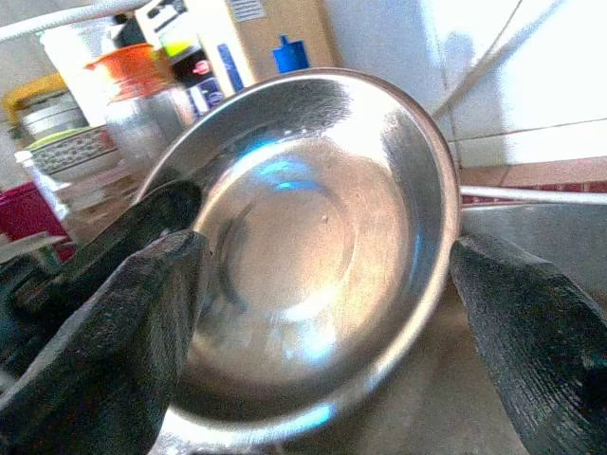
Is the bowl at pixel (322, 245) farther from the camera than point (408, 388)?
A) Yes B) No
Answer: B) No
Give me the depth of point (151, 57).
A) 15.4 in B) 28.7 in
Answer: A) 15.4 in
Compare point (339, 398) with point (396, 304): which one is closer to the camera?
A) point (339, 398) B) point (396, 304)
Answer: A) point (339, 398)
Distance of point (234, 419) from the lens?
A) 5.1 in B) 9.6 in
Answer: A) 5.1 in
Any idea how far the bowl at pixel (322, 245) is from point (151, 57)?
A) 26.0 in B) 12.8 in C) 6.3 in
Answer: B) 12.8 in
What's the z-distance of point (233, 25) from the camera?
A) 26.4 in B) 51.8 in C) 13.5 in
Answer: C) 13.5 in
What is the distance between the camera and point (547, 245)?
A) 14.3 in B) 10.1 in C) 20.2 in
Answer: A) 14.3 in
